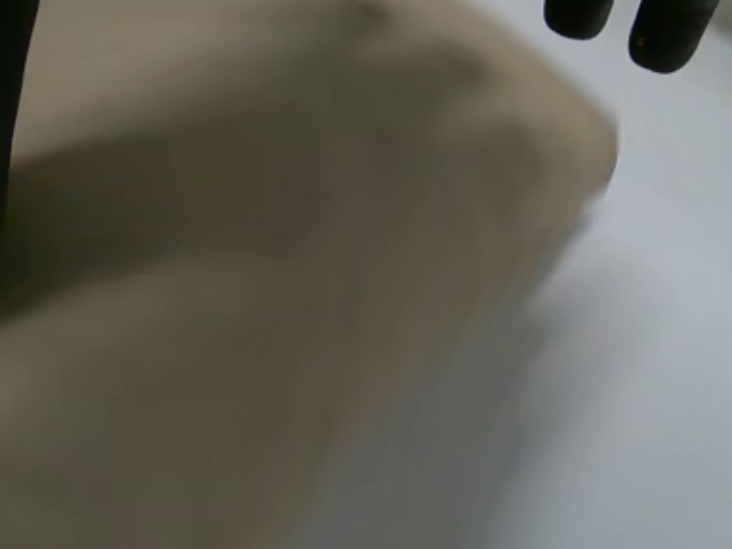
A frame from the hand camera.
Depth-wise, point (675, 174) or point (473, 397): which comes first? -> point (473, 397)
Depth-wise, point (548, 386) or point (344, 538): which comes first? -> point (344, 538)
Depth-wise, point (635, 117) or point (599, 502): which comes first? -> point (599, 502)
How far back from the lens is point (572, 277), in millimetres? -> 252 mm
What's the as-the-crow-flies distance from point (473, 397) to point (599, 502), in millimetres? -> 38 mm
